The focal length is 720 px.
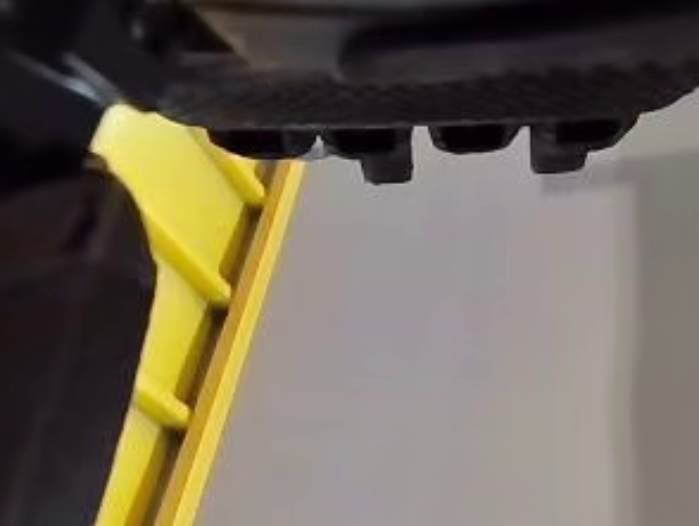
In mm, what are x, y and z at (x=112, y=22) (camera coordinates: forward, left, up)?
(65, 21, 21)

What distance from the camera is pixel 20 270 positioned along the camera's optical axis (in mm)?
55

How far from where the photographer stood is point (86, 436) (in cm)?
6.7

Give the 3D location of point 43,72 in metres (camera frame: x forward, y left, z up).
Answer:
(0.064, 0.027, 0.016)

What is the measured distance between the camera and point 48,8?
62 millimetres

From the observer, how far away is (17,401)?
0.189ft

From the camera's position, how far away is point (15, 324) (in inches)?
2.18

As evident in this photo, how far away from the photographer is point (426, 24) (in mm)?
59

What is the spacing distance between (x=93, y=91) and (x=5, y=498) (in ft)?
0.120

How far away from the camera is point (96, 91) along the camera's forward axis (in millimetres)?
68

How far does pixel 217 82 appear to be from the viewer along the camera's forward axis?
0.077 m

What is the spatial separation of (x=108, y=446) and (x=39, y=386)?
16 millimetres

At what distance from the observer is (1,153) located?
0.059 m

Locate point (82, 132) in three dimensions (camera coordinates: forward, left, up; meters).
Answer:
(0.066, 0.024, 0.012)
